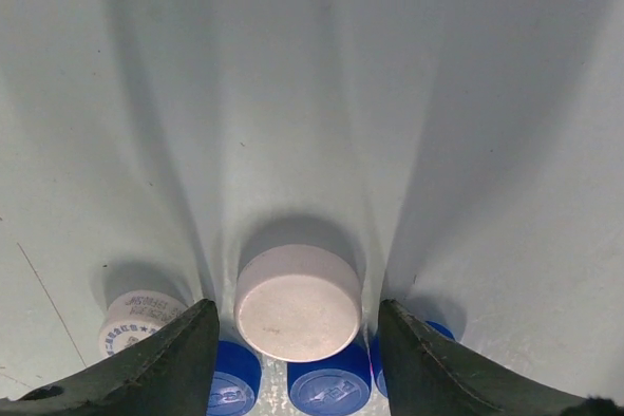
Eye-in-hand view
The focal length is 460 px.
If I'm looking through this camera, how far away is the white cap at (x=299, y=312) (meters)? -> The white cap at (x=299, y=312) sits 0.136 m from the camera.
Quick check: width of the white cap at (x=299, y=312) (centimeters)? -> A grasp on the white cap at (x=299, y=312) requires a jaw opening of about 3.7 cm.
